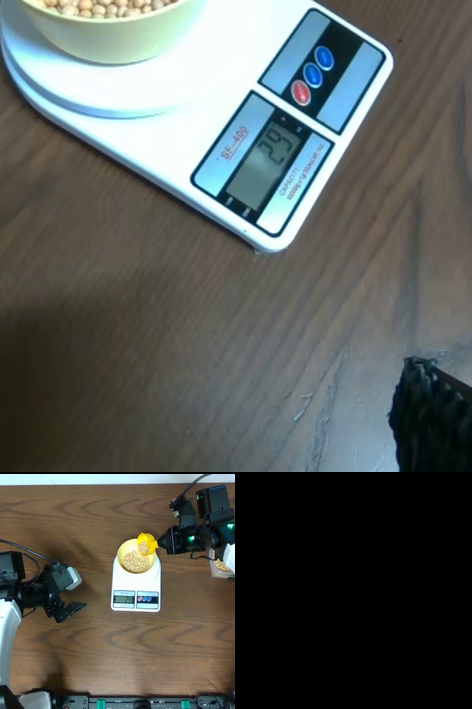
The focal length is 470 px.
Work out where to send the fingers, relative to themselves, to reach the bowl at pixel (107, 32).
Options: left: 1.3 in, down: 2.3 in, forward: 6.1 in | right: 1.3 in, down: 2.3 in, forward: 6.1 in | left: 1.3 in, up: 2.3 in, forward: 6.1 in | right: 1.3 in, up: 2.3 in, forward: 6.1 in
left: 1.3 in, up: 2.3 in, forward: 6.1 in

Along the gripper frame's vertical axis, how far is the scale at pixel (192, 127) from where the gripper points? In inches, please.
Up: 0.4 in

Exercise: find the lateral displacement from the fingertips to the scale at pixel (192, 127). In inches, please.
Right: 0.3 in

If the hand keeps moving straight where it points, how far until the fingertips are level with the scale at pixel (192, 127)?
Options: 4.4 in | 2.7 in | 7.0 in | 11.3 in
7.0 in

